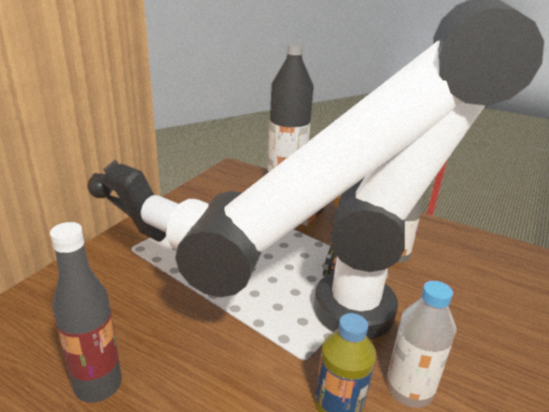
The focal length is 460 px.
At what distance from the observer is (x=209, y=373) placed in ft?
1.982

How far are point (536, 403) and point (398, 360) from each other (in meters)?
0.191

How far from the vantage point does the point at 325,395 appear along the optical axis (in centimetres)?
54.2

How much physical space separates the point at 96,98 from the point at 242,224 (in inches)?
28.68

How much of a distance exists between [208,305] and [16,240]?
0.555m

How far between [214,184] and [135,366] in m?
0.529

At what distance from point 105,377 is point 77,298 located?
0.124 meters

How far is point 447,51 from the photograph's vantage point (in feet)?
1.541

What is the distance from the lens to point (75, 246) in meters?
0.462

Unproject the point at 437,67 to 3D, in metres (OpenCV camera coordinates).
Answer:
(0.165, -0.141, 0.485)

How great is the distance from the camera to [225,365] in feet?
2.022

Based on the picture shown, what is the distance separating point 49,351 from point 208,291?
0.255 m

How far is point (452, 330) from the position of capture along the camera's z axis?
1.749 ft

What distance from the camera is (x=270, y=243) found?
0.556m

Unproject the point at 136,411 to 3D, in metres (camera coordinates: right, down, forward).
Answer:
(-0.166, 0.247, 0.548)

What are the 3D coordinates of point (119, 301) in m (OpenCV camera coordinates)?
(-0.241, 0.148, 0.710)

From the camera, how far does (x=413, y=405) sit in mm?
580

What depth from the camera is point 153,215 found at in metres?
0.618
